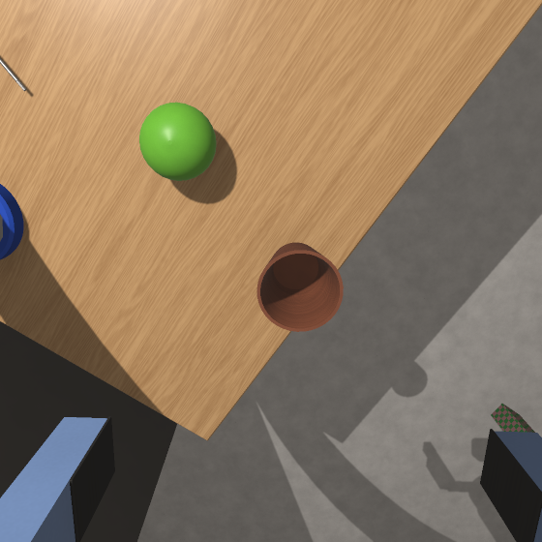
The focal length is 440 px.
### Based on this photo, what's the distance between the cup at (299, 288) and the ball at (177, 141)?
The cup at (299, 288) and the ball at (177, 141) sit about 19.2 cm from each other.

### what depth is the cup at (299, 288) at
The depth at the cup at (299, 288) is 46.2 cm.

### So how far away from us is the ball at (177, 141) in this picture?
The distance from the camera to the ball at (177, 141) comes out to 36.2 cm.

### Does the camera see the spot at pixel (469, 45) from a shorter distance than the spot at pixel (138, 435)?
yes

